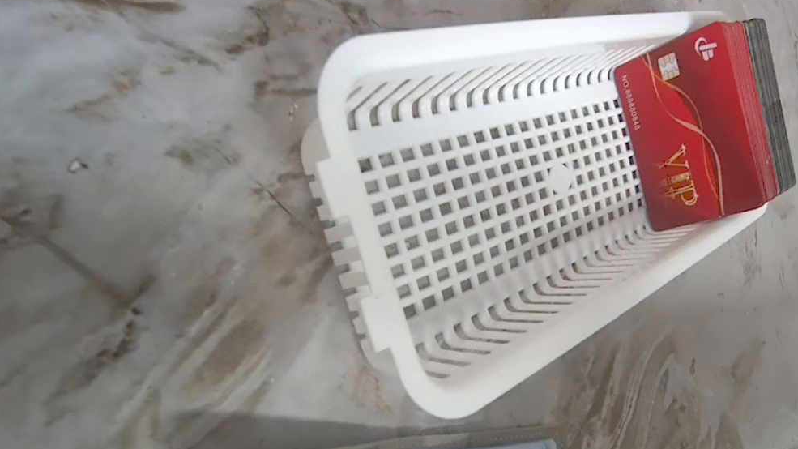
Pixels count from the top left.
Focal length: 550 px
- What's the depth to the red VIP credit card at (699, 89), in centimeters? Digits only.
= 27.2
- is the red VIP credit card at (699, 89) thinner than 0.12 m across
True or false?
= True.
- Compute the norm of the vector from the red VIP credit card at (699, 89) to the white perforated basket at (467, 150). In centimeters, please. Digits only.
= 13.5
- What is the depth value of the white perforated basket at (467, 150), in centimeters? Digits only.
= 22.1
